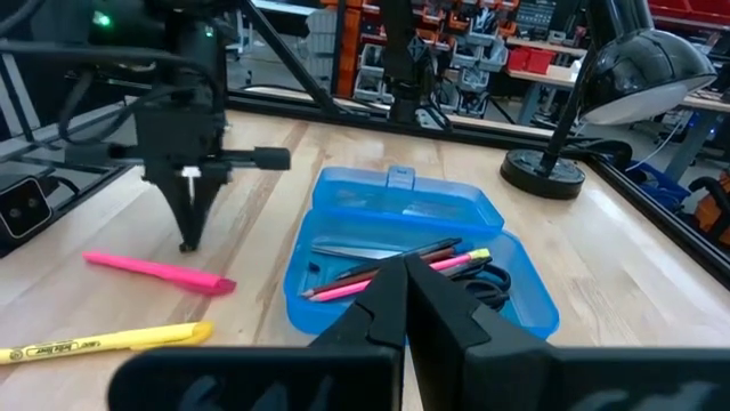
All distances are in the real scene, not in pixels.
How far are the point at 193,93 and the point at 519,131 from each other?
645 millimetres

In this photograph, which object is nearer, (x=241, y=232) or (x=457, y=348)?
(x=457, y=348)

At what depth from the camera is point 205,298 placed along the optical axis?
29.9 cm

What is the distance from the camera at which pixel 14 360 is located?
0.23 m

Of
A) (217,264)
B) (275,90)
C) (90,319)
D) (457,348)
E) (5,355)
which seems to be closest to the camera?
(457,348)

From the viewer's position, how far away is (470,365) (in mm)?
54

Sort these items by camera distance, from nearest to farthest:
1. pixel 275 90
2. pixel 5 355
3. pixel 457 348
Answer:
pixel 457 348
pixel 5 355
pixel 275 90

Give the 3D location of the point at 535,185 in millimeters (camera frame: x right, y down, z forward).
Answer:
(252, -33, 550)

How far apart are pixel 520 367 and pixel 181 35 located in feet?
1.15

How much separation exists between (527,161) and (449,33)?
1.72 metres

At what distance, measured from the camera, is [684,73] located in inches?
14.33

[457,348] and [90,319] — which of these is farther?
[90,319]

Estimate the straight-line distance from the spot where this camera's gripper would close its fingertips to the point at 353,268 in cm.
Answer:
24.3

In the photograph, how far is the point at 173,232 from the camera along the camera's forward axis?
365 millimetres

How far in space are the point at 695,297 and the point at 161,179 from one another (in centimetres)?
54.6

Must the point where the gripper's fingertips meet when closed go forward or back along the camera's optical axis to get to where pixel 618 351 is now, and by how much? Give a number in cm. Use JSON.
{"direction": "back", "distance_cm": 7.5}

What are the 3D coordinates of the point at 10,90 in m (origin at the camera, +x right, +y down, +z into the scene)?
(-1.944, -0.637, 2.003)

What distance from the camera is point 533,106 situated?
249.2cm

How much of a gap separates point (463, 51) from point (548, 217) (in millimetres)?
1823

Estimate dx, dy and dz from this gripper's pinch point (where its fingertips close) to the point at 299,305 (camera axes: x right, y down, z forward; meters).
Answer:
(-0.060, 0.053, 0.161)

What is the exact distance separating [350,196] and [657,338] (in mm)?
340

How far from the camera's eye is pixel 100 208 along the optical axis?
0.38 metres

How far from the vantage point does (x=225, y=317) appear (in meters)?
0.28

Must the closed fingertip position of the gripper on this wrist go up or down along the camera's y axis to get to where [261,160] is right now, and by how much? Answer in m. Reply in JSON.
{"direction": "up", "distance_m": 0.061}

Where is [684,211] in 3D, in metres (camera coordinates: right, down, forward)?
(2.003, 0.026, 2.304)

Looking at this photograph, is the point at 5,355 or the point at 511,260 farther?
the point at 511,260

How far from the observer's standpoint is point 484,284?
341 mm
